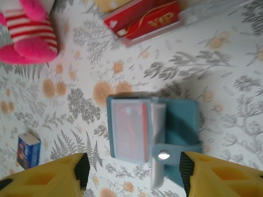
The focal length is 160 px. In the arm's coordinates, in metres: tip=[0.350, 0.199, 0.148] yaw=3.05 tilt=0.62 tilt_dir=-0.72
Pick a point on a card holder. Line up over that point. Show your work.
Card holder: at (180, 123)
Spot straight below the gripper: (177, 122)
Gap right in the picture ≈ 0.004 m
Gap up in the picture ≈ 0.000 m
Picture right, in the arm's axes = (cos(yaw), sin(yaw)) = (cos(3.05), sin(3.05)) = (-0.996, 0.091)
Picture up, in the arm's axes = (-sin(yaw), cos(yaw)) = (-0.091, -0.996)
Move = gap right × picture right + gap up × picture up = 0.004 × (-0.996, 0.091) + 0.000 × (-0.091, -0.996) = (-0.004, 0.000) m
Goal = tip + move = (0.350, 0.199) + (-0.004, 0.000) = (0.346, 0.199) m
Distance to move = √((-0.004)² + 0.000²) = 0.004 m
Lined up to begin with (within 0.02 m)? 0.004 < 0.02, so yes
